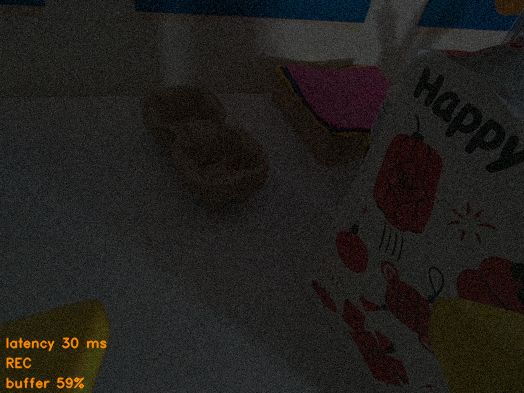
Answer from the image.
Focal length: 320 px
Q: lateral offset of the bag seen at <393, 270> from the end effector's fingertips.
Right 8.9 cm

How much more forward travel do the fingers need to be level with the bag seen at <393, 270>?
11.0 cm

